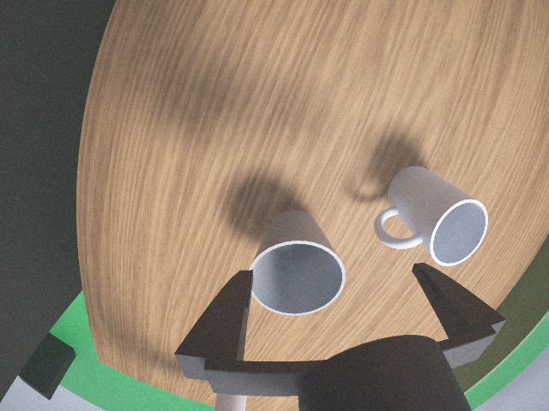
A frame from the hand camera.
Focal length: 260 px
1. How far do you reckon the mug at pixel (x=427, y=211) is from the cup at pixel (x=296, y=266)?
6.5in.
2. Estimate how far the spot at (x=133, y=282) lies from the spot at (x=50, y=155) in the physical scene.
13.5in.
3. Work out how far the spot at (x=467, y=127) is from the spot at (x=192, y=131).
13.3in.
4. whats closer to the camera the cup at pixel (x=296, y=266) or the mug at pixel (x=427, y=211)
The mug.
